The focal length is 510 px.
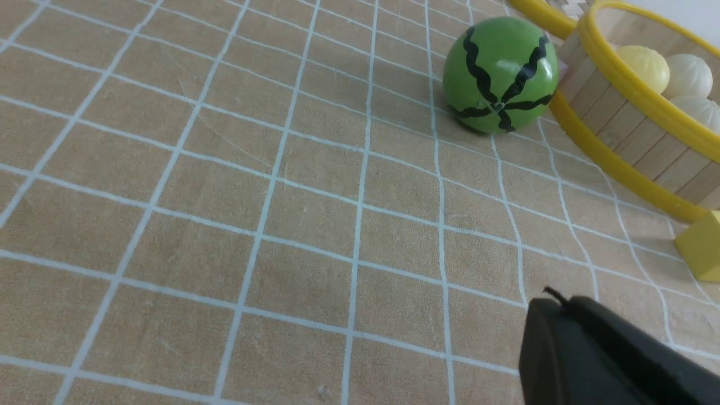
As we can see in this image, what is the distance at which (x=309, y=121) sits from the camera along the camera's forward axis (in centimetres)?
30.5

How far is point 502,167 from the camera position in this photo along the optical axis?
0.347m

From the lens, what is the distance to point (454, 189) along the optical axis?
1.021ft

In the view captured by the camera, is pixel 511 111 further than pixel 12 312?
Yes

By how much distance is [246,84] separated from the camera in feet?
1.005

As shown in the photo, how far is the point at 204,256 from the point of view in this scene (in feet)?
0.726

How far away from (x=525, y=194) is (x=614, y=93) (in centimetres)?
12.1

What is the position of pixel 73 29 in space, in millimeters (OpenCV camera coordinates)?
(-162, -100, 285)

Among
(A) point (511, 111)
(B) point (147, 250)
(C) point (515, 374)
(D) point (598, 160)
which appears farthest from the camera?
(D) point (598, 160)

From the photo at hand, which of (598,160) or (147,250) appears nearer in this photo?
(147,250)

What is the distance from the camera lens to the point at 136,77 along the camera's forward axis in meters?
0.277

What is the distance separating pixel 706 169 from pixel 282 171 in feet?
0.996

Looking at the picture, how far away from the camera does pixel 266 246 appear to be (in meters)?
0.236

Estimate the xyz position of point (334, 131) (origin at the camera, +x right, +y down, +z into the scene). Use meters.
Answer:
(-0.018, -0.047, 0.307)

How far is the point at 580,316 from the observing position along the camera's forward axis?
0.104 m

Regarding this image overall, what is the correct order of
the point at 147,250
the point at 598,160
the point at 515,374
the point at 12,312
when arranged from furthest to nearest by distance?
the point at 598,160
the point at 515,374
the point at 147,250
the point at 12,312

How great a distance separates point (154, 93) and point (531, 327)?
0.237m

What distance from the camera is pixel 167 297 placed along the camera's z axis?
0.669ft

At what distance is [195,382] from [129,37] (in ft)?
0.690

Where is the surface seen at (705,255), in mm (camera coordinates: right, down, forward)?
(231, 32, 345)

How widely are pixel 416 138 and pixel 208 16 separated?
0.525 feet

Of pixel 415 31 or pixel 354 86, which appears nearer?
pixel 354 86

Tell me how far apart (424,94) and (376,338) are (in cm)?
21.1
